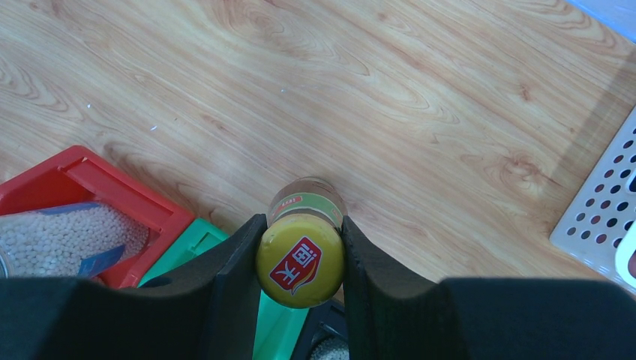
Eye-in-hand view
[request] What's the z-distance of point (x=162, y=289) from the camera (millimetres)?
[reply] 63 mm
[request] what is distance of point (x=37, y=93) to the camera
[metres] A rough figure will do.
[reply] 0.30 m
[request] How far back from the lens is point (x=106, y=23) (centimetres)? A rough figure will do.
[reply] 29 cm
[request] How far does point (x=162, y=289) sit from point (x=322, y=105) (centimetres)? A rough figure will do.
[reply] 25 cm
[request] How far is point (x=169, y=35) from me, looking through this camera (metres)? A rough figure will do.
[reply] 0.29 m
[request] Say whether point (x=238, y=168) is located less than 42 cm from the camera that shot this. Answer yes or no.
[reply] yes
